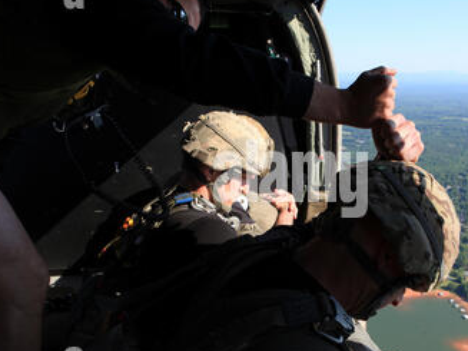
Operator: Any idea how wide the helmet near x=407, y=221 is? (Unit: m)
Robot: Something like 0.259m.
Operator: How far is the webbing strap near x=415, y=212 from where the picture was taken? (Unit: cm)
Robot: About 103.3cm.
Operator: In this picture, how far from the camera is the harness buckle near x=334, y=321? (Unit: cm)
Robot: The camera is 94.1cm from the harness buckle near x=334, y=321.
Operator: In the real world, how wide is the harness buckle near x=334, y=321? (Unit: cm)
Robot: Just about 6.4cm.
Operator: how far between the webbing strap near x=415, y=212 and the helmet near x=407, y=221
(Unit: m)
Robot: Straight line: 0.026m.
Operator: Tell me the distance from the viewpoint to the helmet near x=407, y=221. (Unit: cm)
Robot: Maybe 102.1cm.
